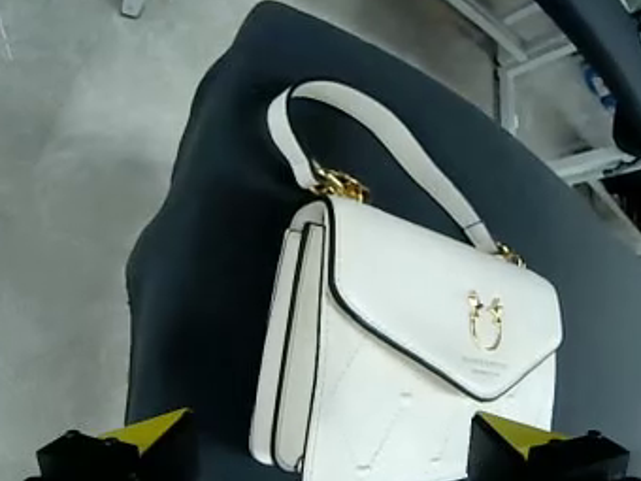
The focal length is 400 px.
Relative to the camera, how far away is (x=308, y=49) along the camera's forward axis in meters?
0.245

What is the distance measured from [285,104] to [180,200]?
7.3cm

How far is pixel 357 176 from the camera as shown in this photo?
247 millimetres

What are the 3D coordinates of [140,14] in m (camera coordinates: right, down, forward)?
(-0.513, -0.660, 0.929)

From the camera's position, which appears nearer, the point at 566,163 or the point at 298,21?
the point at 298,21

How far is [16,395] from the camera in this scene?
66.5 centimetres

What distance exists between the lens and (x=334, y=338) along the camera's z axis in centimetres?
15.4

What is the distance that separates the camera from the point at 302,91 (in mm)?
211

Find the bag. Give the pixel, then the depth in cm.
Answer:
[417,344], 16.8 cm

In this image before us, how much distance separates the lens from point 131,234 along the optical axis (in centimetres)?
85.8

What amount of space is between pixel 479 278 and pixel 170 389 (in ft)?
0.560

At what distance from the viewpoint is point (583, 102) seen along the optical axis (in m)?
2.286

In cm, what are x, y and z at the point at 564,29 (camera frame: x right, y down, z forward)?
(53.1, -48.7, 67.6)

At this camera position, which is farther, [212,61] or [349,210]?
[212,61]

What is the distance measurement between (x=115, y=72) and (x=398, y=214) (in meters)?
0.959

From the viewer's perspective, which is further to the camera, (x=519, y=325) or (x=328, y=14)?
(x=328, y=14)

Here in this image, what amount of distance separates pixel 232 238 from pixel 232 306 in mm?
35

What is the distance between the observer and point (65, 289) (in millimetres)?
767
